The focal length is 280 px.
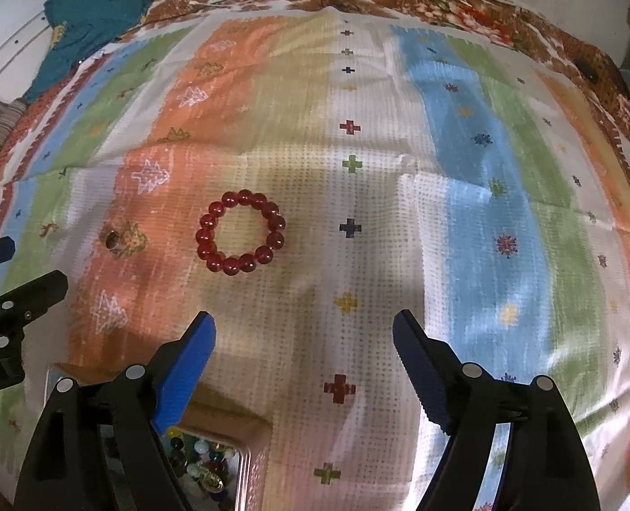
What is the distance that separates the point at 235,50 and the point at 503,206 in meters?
0.40

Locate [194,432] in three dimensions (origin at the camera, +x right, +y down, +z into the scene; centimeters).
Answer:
(-5.4, 8.1, 9.8)

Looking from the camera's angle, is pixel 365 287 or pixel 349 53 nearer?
pixel 365 287

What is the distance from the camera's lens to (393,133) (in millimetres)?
241

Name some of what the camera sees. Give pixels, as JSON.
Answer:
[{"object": "box", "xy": [259, 460]}]

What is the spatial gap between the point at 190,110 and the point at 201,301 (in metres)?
0.23

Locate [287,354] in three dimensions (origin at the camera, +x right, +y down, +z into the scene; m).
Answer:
(-0.018, 0.066, 0.176)

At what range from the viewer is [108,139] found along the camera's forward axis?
0.25m

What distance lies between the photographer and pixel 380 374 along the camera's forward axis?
0.16 m

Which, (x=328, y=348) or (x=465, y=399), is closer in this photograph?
(x=465, y=399)

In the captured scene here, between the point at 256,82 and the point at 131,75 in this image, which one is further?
the point at 131,75

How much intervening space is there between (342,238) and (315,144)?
95 mm

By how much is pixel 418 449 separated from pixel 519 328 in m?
0.13

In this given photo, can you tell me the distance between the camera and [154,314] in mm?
184

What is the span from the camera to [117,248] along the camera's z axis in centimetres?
20.1

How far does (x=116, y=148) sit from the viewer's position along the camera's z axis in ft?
0.81

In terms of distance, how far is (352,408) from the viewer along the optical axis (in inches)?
6.07

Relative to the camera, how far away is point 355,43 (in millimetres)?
314
